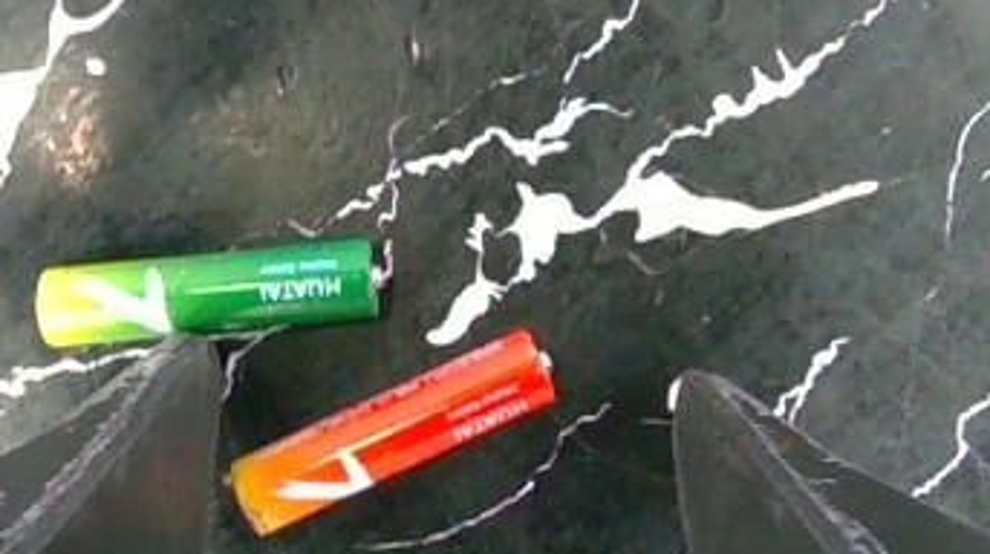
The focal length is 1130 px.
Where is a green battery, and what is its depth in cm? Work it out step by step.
Location: (318, 281)
Endpoints: (35, 309), (386, 277)
Apparent size = √((386 − 35)² + (309 − 277)²) = 352 px
Physical size ≈ 4.5 cm
Depth = focal length × physical size ÷ apparent size = 1130 × 4.5 ÷ 352 = 14.4 cm
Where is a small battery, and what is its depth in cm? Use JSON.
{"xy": [492, 388], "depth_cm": 14.9}
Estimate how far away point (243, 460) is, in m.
0.146
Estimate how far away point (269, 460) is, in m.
0.144
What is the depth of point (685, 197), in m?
0.155
